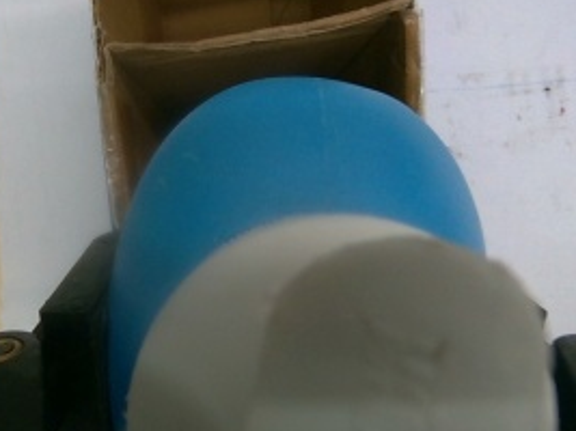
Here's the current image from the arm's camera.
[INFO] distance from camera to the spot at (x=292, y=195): 7.9 cm
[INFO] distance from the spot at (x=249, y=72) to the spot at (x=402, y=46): 5.7 cm
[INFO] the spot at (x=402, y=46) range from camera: 15.5 cm
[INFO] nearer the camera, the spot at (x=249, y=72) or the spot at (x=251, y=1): the spot at (x=249, y=72)
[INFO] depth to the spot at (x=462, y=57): 32.3 cm
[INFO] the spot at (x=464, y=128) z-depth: 32.5 cm
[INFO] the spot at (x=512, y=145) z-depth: 32.9 cm
